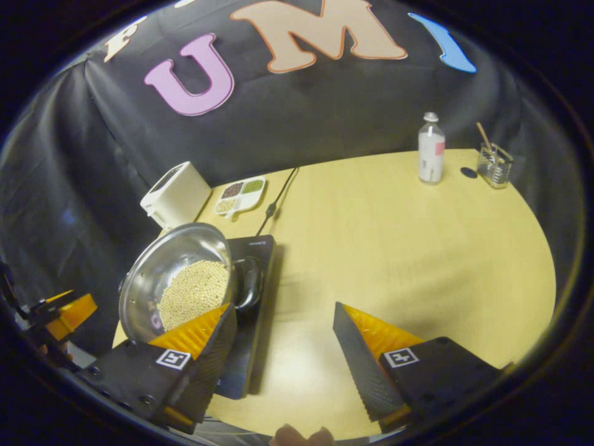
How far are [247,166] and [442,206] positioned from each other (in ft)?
1.95

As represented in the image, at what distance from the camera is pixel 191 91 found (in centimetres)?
40.1

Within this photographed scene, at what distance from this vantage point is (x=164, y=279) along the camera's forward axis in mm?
350

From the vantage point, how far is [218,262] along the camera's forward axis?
13.97 inches

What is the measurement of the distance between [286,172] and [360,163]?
0.24 m

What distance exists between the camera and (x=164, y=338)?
0.236 feet

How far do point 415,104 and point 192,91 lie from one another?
2.118ft

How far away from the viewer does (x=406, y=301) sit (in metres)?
0.25

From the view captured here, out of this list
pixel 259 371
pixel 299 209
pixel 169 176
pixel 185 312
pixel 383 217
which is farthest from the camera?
pixel 169 176

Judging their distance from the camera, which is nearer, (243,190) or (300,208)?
(300,208)

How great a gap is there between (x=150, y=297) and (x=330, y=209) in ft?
1.52

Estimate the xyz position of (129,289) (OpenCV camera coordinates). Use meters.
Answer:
(-0.347, 0.156, 0.278)

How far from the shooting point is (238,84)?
0.40 meters

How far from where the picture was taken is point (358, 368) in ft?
0.24

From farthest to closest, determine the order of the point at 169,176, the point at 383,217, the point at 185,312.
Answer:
the point at 169,176 → the point at 383,217 → the point at 185,312

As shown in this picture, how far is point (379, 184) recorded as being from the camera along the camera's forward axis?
457 mm

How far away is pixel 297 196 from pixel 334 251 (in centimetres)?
21.8

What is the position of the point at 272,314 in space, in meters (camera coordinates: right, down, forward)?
(-0.040, 0.176, 0.300)

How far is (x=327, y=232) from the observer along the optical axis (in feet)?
1.29

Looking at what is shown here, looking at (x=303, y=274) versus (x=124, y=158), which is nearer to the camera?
(x=303, y=274)

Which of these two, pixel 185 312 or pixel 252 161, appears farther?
pixel 252 161

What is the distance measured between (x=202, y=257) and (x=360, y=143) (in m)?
0.55

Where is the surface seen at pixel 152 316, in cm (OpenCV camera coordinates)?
(-29.3, 21.7, 28.1)
